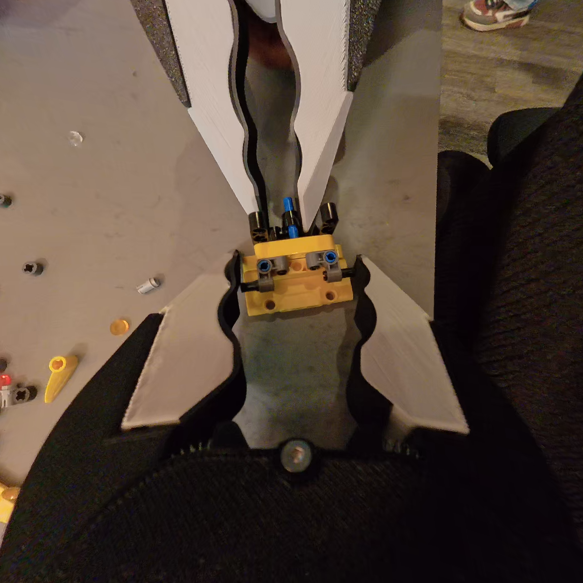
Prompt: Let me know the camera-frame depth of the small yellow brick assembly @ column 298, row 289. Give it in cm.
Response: ~13.8 cm

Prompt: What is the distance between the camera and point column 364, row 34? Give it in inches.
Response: ~3.7 in

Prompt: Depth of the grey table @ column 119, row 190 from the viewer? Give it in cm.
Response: ~15.8 cm

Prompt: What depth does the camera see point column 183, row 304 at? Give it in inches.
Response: ~3.9 in

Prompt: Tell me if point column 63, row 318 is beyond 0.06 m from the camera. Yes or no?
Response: yes

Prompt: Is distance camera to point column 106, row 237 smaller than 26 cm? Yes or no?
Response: yes

